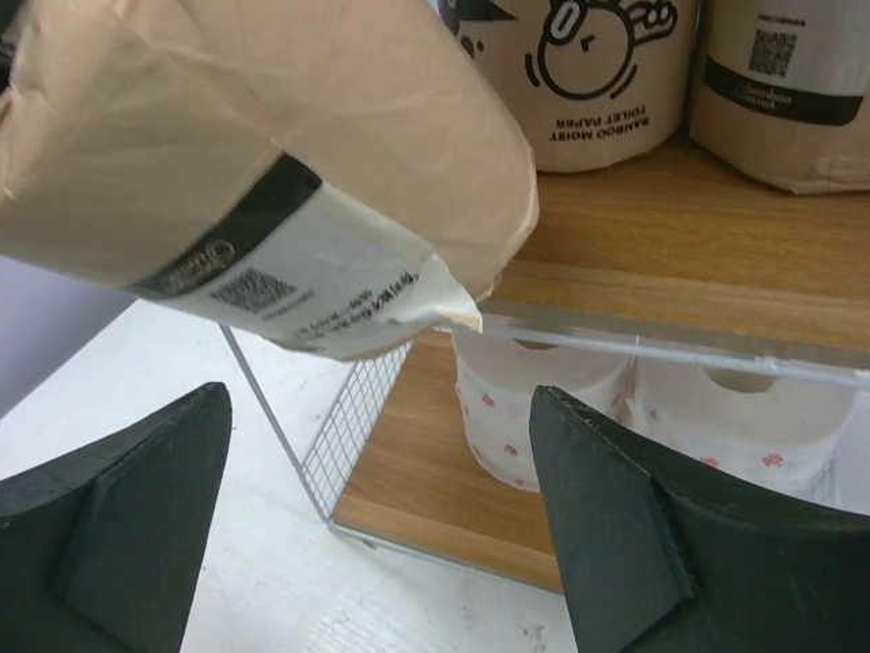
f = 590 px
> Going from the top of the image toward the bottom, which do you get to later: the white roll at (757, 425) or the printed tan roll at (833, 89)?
the white roll
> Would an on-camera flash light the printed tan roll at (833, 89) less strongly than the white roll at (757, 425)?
no
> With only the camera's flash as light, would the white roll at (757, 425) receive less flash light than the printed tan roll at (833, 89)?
yes
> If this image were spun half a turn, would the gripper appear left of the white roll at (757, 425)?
no
